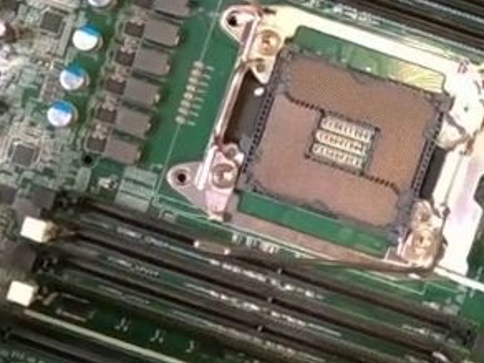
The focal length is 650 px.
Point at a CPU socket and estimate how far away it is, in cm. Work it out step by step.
Position in the image: (340, 138)
Endpoints: (223, 103), (476, 189)
Size in pixels = sqrt((476 - 223)^2 + (189 - 103)^2) = 267 px
Actual size: about 8.6 cm
Distance = focal length * actual size / size in pixels = 650 * 8.6 / 267 = 20.9 cm
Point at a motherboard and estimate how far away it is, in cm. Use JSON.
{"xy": [40, 70], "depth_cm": 22.3}
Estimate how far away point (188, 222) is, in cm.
22.2
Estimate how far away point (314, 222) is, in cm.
22.1
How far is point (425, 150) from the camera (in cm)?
21.7
